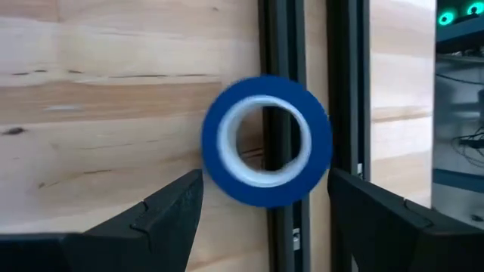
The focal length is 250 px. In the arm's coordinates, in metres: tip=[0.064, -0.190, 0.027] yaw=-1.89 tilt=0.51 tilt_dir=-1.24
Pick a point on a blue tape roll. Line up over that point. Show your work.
Blue tape roll: pixel (266, 141)
Where the gripper would land: (257, 171)
Error right in the picture ≈ 0.022 m
Error up in the picture ≈ 0.011 m
Picture right, in the arm's axes = (cos(yaw), sin(yaw)) = (cos(-1.89), sin(-1.89)) = (-0.314, -0.949)
Picture up, in the arm's axes = (-sin(yaw), cos(yaw)) = (0.949, -0.314)
Move = error right × picture right + error up × picture up = 0.022 × (-0.314, -0.949) + 0.011 × (0.949, -0.314) = (0.004, -0.024) m
Goal = tip + move = (0.064, -0.190) + (0.004, -0.024) = (0.068, -0.214) m
Distance to move = √(0.004² + (-0.024)²) = 0.024 m
Already lined up (within 0.02 m)? 0.024 ≥ 0.02, so no
